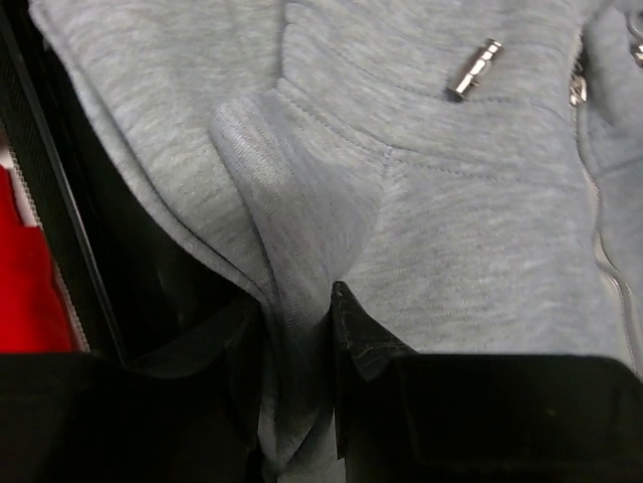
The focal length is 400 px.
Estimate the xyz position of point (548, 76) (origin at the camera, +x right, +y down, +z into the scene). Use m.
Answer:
(0.102, -0.073, 0.170)

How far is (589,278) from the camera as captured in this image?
17.5 centimetres

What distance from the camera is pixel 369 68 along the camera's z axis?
156mm

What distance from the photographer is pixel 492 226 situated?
0.16m

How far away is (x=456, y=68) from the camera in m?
0.16

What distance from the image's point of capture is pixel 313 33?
148 millimetres

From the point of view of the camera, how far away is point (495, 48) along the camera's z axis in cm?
16.5

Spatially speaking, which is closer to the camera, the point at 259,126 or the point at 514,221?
the point at 259,126

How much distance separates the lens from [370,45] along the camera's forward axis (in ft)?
0.51

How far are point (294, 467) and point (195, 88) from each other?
0.13 m

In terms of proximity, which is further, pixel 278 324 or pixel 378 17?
pixel 378 17

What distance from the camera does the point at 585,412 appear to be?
0.03 meters

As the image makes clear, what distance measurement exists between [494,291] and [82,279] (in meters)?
0.15

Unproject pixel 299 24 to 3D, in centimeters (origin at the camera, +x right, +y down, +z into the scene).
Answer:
(-0.5, -8.2, 14.5)

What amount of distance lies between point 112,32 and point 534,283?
0.597ft

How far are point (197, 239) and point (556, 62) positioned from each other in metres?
0.17

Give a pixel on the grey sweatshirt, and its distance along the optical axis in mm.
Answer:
(422, 211), 161 mm
